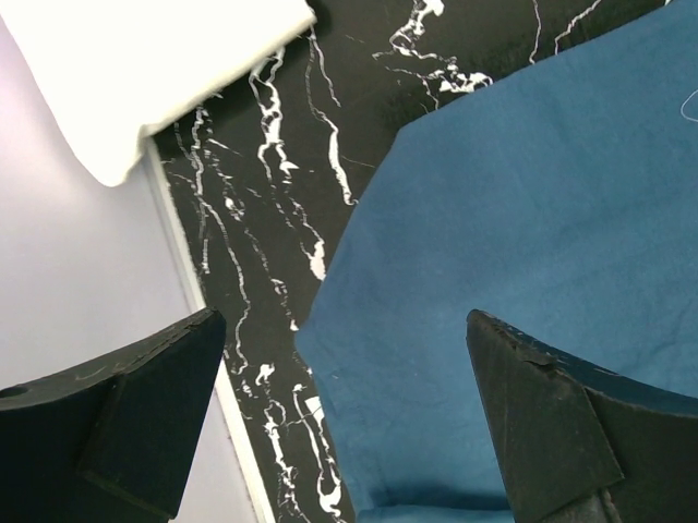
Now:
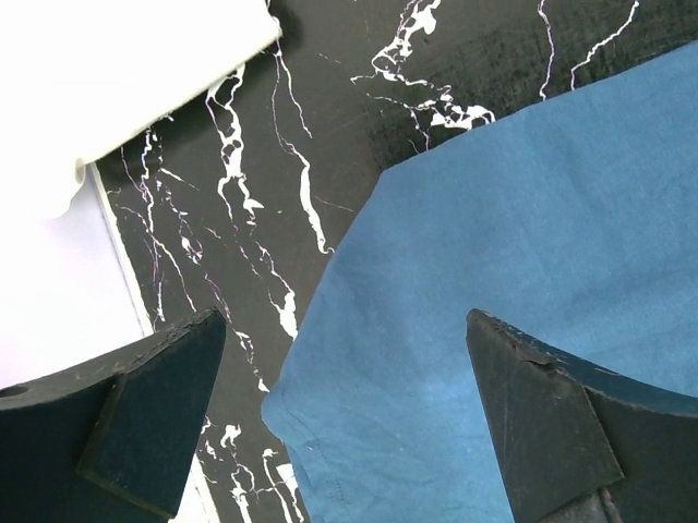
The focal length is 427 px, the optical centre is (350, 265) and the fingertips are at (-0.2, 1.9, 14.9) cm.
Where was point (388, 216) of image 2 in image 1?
[403, 168]
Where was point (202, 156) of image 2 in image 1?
[245, 127]
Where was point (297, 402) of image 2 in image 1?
[326, 331]
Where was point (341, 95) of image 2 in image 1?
[365, 69]
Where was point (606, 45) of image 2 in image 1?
[583, 18]
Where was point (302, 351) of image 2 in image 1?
[330, 288]
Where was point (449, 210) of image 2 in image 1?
[455, 160]
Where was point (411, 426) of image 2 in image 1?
[424, 352]
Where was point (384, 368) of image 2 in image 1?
[401, 299]
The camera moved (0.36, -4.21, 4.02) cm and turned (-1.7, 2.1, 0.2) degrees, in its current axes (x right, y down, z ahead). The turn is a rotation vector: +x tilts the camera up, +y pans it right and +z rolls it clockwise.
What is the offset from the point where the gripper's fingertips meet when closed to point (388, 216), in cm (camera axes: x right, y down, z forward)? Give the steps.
In image 1: (403, 168)
Lens distortion: small
With the camera's turn undone = (403, 168) rotated by (1.7, -2.1, -0.2) degrees = (387, 155)
Parallax in y = 155 - 216 = -61 px
Pixels from centre = 155 - 265 = -110 px
Depth = (focal length * move down - pixels from centre * move ahead) / parallax = (427 * (-4.21) - (-110) * 4.02) / (-61) = (-1797.67 - (-442.2)) / (-61) = -1355.47 / (-61) = 22.2 cm
Right of the camera = (x - centre x) * depth / focal length = (388 - 350) * 22.2 / 427 = 2.0 cm
Down from the camera = (y - centre y) * depth / focal length = (216 - 265) * 22.2 / 427 = -2.5 cm
From the fingertips = (right, down, depth) - fingertips = (2.0, -2.5, 22.2) - (-0.2, 1.9, 14.9) = (2.2, -4.4, 7.3) cm
Between the fingers? no
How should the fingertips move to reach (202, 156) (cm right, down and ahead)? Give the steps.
In image 1: (245, 127)
Lens distortion: small
With the camera's turn undone = (245, 127) rotated by (1.7, -2.1, -0.2) degrees = (227, 112)
Parallax in y = 112 - 156 = -44 px
Pixels from centre = 112 - 265 = -153 px
Depth = (focal length * move down - pixels from centre * move ahead) / parallax = (427 * (-4.21) - (-153) * 4.02) / (-44) = (-1797.67 - (-615.06)) / (-44) = -1182.61 / (-44) = 26.9 cm
Right of the camera = (x - centre x) * depth / focal length = (202 - 350) * 26.9 / 427 = -9.3 cm
Down from the camera = (y - centre y) * depth / focal length = (156 - 265) * 26.9 / 427 = -6.9 cm
From the fingertips = (right, down, depth) - fingertips = (-9.3, -6.9, 26.9) - (-0.2, 1.9, 14.9) = (-9.1, -8.8, 12.0) cm
Between the fingers? no
